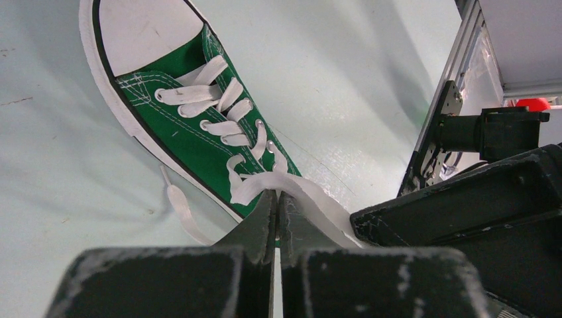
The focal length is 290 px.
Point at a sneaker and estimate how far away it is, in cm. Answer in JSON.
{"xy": [174, 92], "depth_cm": 17.7}
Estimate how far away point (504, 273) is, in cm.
11.6
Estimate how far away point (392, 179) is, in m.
0.439
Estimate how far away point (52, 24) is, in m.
0.178
